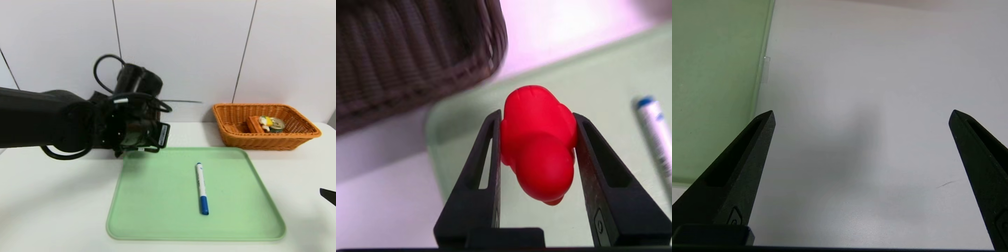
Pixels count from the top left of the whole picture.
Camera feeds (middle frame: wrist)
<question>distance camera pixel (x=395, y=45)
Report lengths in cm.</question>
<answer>Depth: 26.0 cm.</answer>
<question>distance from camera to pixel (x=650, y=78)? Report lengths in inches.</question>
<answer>It's about 9.4 in away.</answer>
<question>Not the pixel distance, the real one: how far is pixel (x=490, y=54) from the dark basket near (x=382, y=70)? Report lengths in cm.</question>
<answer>My estimate is 15.9 cm.</answer>
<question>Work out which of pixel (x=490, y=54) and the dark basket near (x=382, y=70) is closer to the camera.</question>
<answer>The closer one is pixel (x=490, y=54).</answer>
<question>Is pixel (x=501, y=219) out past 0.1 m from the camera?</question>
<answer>Yes</answer>
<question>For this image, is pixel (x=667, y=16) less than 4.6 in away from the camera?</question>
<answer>No</answer>
